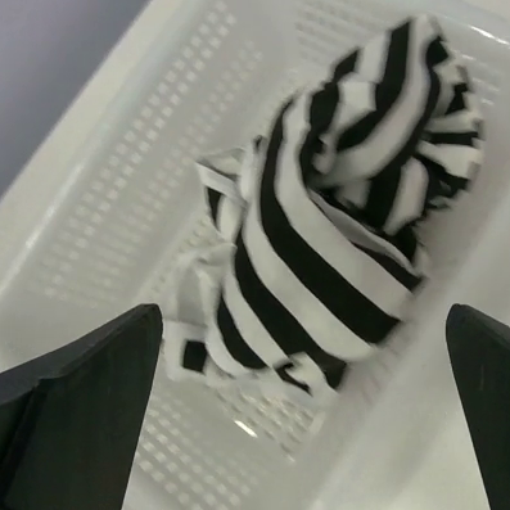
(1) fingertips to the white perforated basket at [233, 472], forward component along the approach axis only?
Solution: Roughly 1.0 inches ahead of the tips.
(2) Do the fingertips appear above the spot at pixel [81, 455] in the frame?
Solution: Yes.
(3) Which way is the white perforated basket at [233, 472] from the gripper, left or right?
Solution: left
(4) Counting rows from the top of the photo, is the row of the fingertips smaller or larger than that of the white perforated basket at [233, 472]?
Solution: The row number is smaller for the fingertips.
